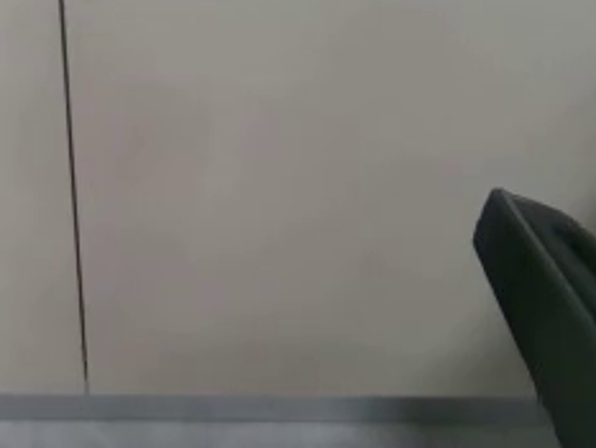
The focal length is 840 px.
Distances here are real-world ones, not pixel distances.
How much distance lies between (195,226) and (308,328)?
162 millimetres

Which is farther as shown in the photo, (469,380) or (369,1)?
(469,380)

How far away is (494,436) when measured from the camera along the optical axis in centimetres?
95.0

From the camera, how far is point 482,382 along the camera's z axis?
0.838 m

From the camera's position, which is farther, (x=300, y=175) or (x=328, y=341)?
(x=328, y=341)

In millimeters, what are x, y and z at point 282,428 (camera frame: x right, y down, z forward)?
(-19, 223, 922)

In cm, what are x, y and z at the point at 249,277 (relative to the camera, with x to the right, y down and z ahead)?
(-4.2, 4.5, 70.3)

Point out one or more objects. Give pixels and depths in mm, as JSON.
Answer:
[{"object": "cabinet doors", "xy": [62, 44], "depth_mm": 531}]

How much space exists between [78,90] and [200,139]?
0.096 metres

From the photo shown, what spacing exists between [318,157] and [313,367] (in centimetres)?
24.6

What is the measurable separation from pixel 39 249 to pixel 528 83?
1.227 ft

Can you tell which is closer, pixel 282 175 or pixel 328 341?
pixel 282 175

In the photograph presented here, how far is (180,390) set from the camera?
795mm

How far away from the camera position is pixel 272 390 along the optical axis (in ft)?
2.660

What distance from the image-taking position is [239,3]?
0.534m

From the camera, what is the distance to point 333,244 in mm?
689

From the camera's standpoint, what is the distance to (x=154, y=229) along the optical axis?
0.649 meters

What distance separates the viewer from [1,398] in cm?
84.4
